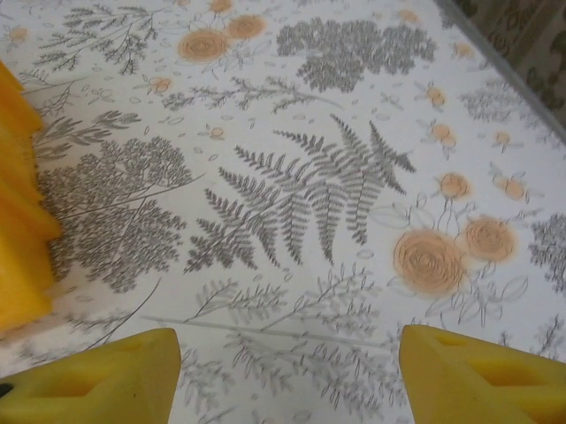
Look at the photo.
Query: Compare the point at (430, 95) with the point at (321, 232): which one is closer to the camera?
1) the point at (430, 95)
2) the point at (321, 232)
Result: 2) the point at (321, 232)
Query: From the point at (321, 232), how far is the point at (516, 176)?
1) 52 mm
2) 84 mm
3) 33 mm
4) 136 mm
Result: 4) 136 mm
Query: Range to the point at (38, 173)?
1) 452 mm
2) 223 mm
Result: 2) 223 mm
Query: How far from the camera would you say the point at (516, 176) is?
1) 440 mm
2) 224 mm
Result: 2) 224 mm
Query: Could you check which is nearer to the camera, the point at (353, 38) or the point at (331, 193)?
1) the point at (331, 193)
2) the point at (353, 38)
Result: 1) the point at (331, 193)
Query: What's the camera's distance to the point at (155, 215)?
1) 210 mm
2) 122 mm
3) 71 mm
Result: 1) 210 mm
